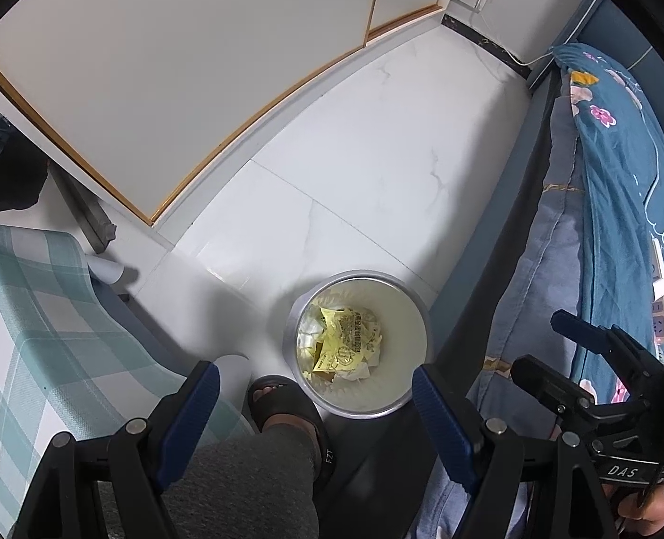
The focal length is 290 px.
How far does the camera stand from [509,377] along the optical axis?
9.27 inches

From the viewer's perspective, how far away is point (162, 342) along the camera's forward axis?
565 mm

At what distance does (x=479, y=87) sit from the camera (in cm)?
94.5

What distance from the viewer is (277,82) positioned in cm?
53.6

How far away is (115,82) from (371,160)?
0.64 m

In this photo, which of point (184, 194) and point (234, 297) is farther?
point (234, 297)

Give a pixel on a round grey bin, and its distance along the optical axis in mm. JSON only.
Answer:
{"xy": [402, 386], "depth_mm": 411}

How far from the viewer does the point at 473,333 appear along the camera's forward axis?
1.254 ft

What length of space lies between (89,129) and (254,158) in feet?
1.60

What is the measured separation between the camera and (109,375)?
22.6 centimetres

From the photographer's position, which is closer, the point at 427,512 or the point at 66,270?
the point at 427,512

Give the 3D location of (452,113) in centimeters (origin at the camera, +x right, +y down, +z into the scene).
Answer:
(42.9, -55.6, 85.9)

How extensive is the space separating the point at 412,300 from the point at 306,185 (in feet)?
1.41

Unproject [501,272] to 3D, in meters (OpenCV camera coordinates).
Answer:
(0.276, 0.000, 0.414)

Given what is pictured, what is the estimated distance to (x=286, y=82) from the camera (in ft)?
1.86

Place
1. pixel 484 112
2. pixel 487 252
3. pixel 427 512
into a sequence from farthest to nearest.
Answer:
pixel 484 112
pixel 487 252
pixel 427 512

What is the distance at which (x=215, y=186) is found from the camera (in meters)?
0.63

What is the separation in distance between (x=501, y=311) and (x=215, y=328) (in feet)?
1.79

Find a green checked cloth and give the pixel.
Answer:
(31, 325)
